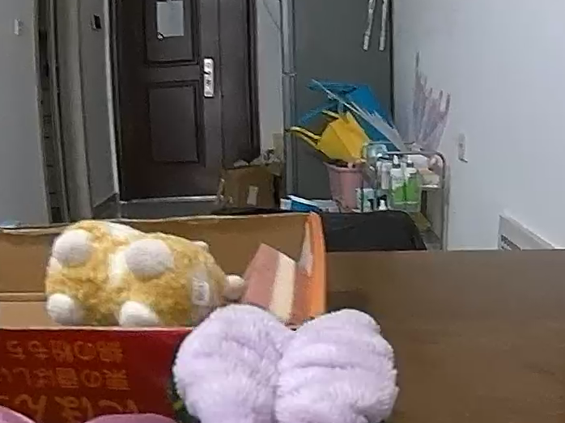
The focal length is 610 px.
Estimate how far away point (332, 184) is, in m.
2.829
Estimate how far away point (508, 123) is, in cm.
141.6
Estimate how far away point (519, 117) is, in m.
1.345
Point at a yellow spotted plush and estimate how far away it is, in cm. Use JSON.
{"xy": [111, 272], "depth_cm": 28.8}
